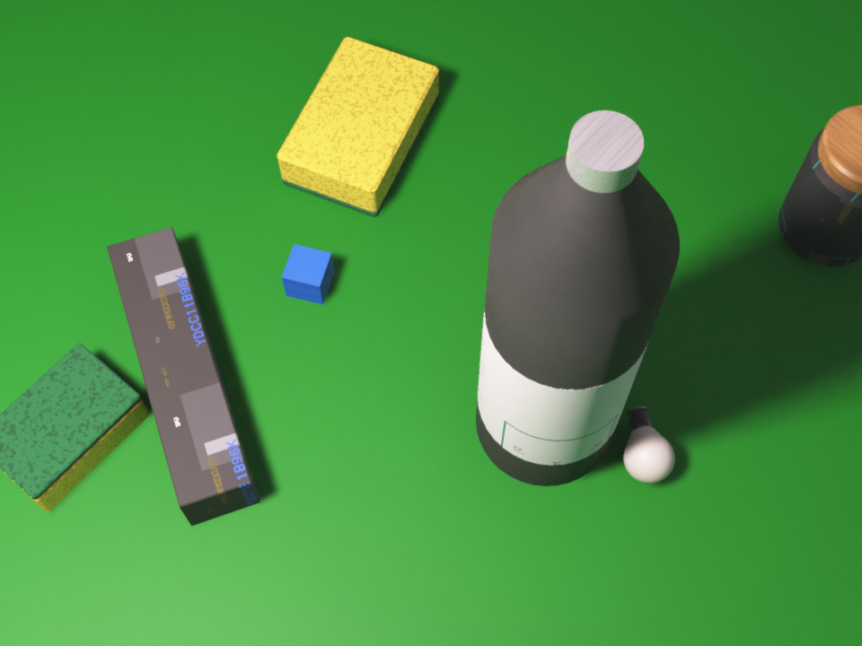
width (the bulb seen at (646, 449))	1.0 inches
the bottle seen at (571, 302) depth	20.7 inches
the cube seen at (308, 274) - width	1.2 inches
